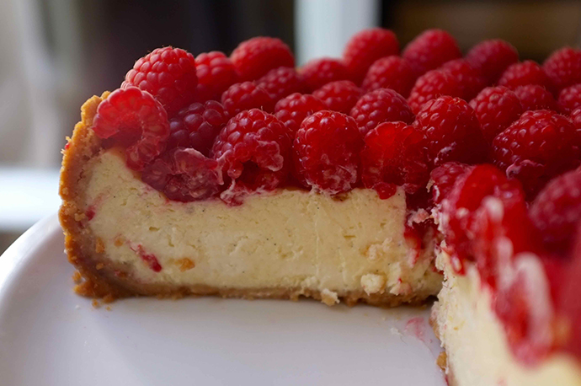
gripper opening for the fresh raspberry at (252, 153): 2 cm.
